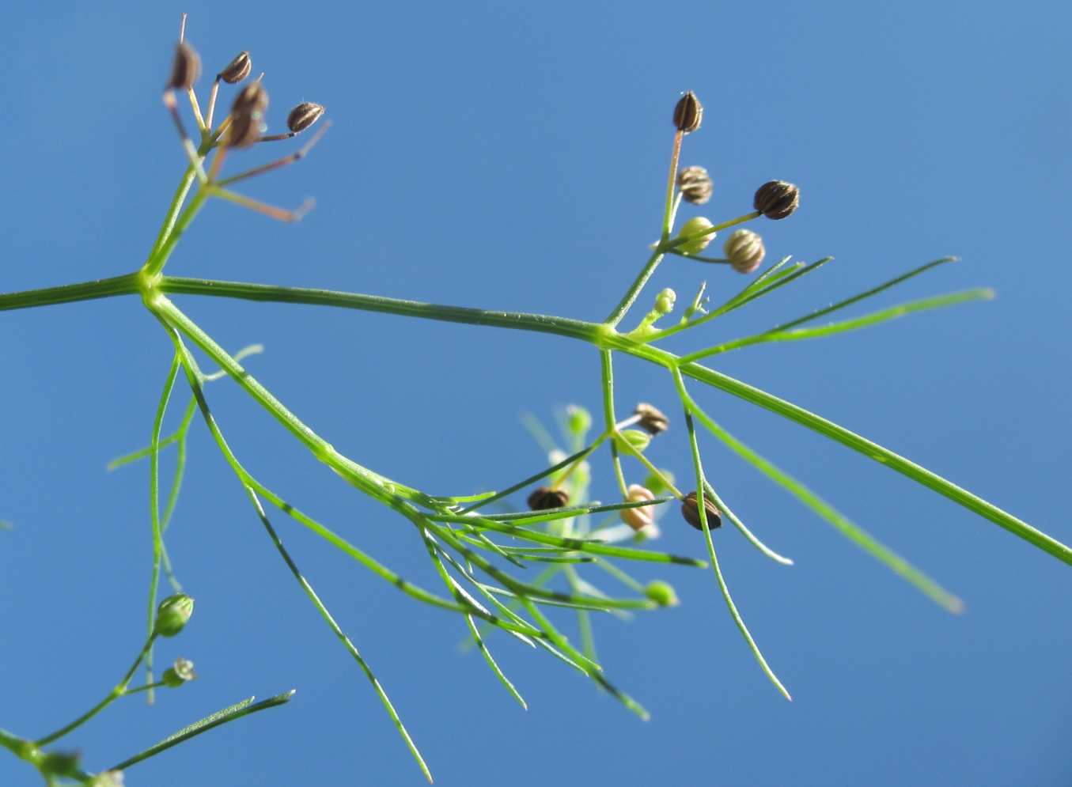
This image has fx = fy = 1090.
Input: length the smooth green stalk @ x=713, y=557 please
[centimeters] Leave out the unit.
Output: 1.1
Input: What would the green plant stem @ x=154, y=512 measure tip to tip? [centimeters] Leave out the unit.
Output: 1.2
Input: If I'm looking through this camera, how far away is the smooth green stalk @ x=713, y=557? [centimeters] Leave out the unit.
Output: 3.3
Input: Find the depth of the dark brown seed @ x=248, y=116. [centimeters] Leave out the unit.
Output: 3.0
